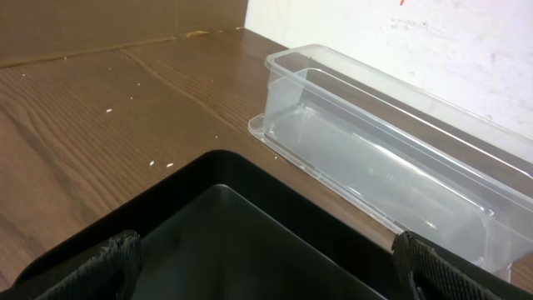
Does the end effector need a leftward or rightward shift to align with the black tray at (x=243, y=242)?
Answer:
left
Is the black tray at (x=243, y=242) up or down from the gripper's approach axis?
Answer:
down
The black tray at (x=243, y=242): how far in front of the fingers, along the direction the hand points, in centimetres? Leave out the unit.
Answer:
10.8
